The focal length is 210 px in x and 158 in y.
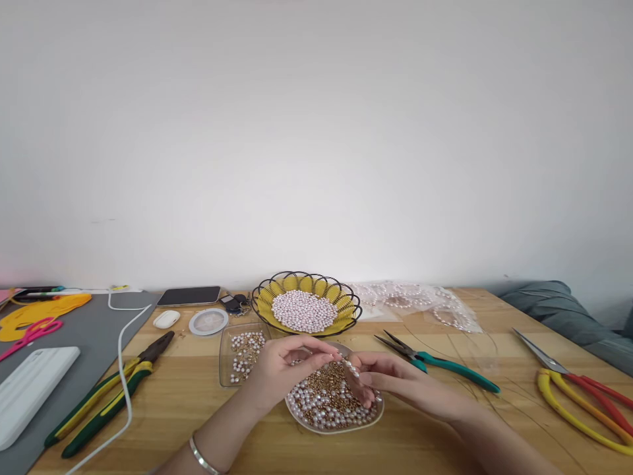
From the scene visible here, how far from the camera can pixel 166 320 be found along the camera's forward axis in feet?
1.199

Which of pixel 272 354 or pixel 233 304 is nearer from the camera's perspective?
pixel 272 354

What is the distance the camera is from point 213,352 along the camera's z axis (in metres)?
0.336

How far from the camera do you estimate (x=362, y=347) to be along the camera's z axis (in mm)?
394

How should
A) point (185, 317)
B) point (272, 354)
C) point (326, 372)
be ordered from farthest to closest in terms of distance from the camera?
point (185, 317), point (326, 372), point (272, 354)

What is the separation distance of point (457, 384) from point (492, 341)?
15.1cm

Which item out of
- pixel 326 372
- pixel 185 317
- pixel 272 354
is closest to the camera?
pixel 272 354

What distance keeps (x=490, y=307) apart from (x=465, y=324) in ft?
0.375

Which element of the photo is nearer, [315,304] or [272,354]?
[272,354]

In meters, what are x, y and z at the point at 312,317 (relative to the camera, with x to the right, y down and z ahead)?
(-0.012, 0.217, 0.429)

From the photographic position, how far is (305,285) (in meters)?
0.519

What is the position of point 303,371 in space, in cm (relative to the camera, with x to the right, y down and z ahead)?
(-1.7, 20.7, 24.0)

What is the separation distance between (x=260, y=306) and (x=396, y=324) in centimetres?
27.8

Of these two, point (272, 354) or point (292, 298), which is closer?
point (272, 354)

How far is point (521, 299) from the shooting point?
1.992 ft

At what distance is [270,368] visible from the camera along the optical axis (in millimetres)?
235

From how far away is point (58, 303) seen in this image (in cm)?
35.7

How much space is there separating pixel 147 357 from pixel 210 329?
0.117 metres

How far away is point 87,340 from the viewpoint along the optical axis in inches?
11.74

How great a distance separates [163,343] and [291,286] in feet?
1.000

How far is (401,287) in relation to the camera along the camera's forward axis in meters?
0.552

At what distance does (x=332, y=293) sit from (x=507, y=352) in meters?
0.299

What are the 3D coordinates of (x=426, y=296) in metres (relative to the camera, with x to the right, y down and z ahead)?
(0.233, 0.175, 0.538)
